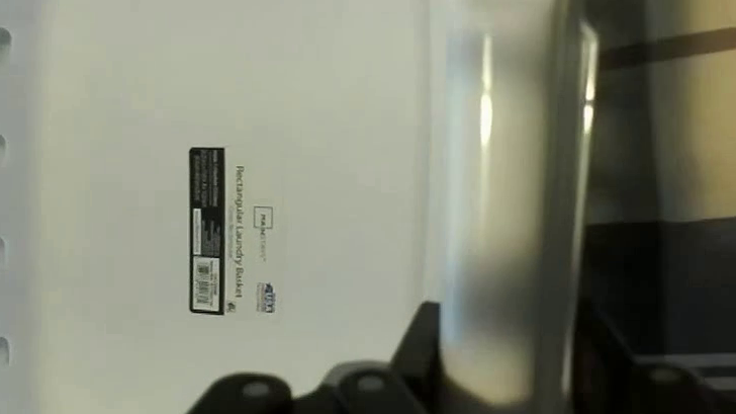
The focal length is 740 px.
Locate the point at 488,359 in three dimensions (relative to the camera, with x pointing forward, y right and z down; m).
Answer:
(0.131, 0.022, 0.027)

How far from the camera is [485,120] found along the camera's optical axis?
0.418 feet

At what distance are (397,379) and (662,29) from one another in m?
0.278

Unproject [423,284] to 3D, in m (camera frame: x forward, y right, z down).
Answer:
(0.270, 0.020, 0.029)

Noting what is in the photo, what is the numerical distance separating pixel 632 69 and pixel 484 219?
0.832ft

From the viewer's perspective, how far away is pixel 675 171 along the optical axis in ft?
1.120

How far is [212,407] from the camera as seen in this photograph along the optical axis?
0.116m

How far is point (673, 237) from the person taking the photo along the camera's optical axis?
34.1 centimetres

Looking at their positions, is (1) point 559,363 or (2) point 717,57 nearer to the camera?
(1) point 559,363

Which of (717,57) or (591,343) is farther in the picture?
(717,57)

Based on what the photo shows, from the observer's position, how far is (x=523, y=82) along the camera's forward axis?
4.96 inches

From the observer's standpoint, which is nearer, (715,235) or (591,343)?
(591,343)

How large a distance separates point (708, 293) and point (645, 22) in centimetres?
12.7

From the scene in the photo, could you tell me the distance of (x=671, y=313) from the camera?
13.40 inches

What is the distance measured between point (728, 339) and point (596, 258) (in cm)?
6.7

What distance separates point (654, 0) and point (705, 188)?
0.089 m

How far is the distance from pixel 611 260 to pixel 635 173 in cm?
4.3

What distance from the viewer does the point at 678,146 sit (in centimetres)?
34.1

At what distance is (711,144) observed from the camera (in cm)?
33.5

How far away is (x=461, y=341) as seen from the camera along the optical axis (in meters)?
0.133

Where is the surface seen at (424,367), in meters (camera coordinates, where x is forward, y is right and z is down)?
(0.133, 0.010, 0.029)
